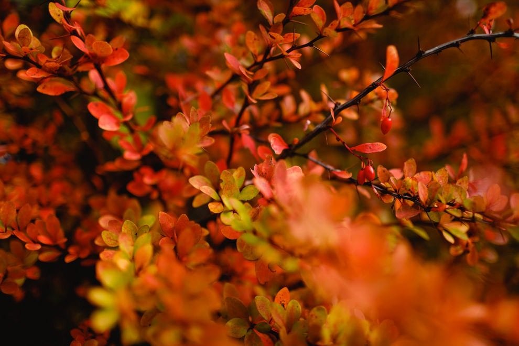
Estimate depth: the rosette of leaves at pixel x=226, y=195. (in inches) Reply in plain English.
=> Its depth is about 8.6 in.
What's the camera's distance to point x=375, y=281 in inches? Reply in plain English.
=> 6.2 in from the camera.
distance from camera to the green leaf at pixel x=292, y=313 in inches? Reply in plain English.
=> 8.1 in, roughly.
The thorny branch at pixel x=412, y=198 or the thin stem at pixel x=234, y=134: which one is farther away from the camera? Reply in plain English.
=> The thin stem, by depth.
Point x=118, y=202 or point x=38, y=103: which one is nearer the camera? Reply in plain English.
=> point x=118, y=202
